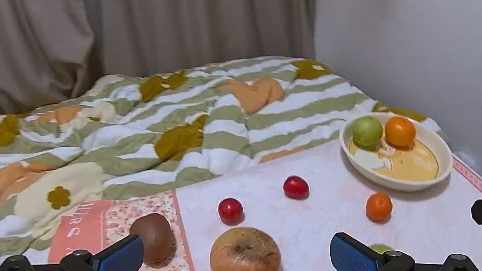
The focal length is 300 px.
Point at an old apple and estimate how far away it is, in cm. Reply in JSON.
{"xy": [246, 261], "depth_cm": 26.7}
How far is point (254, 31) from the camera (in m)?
1.490
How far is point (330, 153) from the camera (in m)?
0.479
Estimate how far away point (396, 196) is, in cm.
38.9
